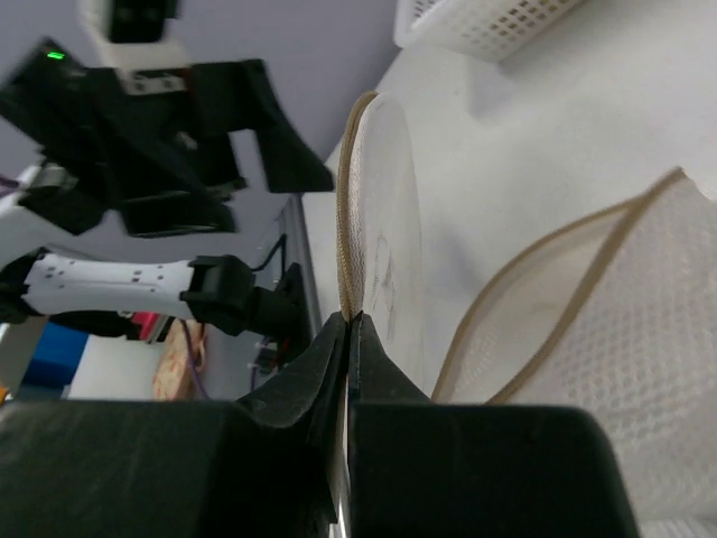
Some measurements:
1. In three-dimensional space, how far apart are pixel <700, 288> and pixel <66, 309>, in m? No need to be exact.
~0.64 meters
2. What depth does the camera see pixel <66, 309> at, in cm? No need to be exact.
Its depth is about 54 centimeters.
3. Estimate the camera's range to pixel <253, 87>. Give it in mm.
Roughly 323 millimeters.
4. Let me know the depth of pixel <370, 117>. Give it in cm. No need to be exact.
Pixel <370, 117> sits about 17 centimeters away.
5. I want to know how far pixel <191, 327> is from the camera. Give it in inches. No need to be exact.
The camera is 40 inches from pixel <191, 327>.
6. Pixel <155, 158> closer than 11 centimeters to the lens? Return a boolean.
False
